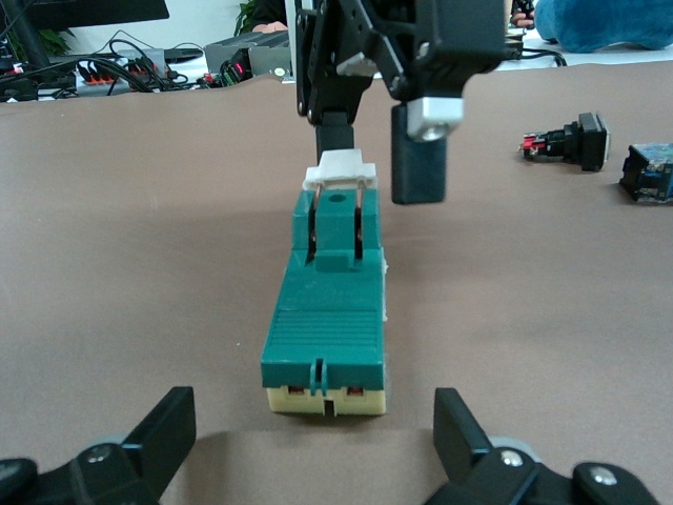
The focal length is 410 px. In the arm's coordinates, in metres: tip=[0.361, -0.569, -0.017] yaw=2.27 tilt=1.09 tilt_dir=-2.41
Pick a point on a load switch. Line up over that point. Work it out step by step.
Load switch: pixel (327, 305)
Where the gripper would land: (314, 411)
Gap right in the image ≈ 0.008 m
Gap up in the image ≈ 0.019 m
Image right, in the arm's axes = (cos(yaw), sin(yaw)) = (cos(2.27), sin(2.27)) = (-0.644, 0.765)
Image up, in the arm's axes = (-sin(yaw), cos(yaw)) = (-0.765, -0.644)
Move = gap right * image right + gap up * image up = 0.008 * (-0.644, 0.765) + 0.019 * (-0.765, -0.644) = (-0.020, -0.006) m
Goal = tip + move = (0.361, -0.569) + (-0.020, -0.006) = (0.341, -0.575) m
Length of the move = sqrt((-0.020)^2 + (-0.006)^2) = 0.021 m
Lined up already (within 0.02 m)? 0.021 >= 0.02, so no
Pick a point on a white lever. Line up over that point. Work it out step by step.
White lever: pixel (339, 170)
Where the gripper would land: (314, 411)
Gap right in the image ≈ 0.014 m
Gap up in the image ≈ 0.099 m
Image right, in the arm's axes = (cos(yaw), sin(yaw)) = (cos(2.27), sin(2.27)) = (-0.644, 0.765)
Image up, in the arm's axes = (-sin(yaw), cos(yaw)) = (-0.765, -0.644)
Move = gap right * image right + gap up * image up = 0.014 * (-0.644, 0.765) + 0.099 * (-0.765, -0.644) = (-0.085, -0.053) m
Goal = tip + move = (0.361, -0.569) + (-0.085, -0.053) = (0.276, -0.622) m
Length of the move = sqrt((-0.085)^2 + (-0.053)^2) = 0.100 m
Lined up already (within 0.02 m)? 0.100 >= 0.02, so no
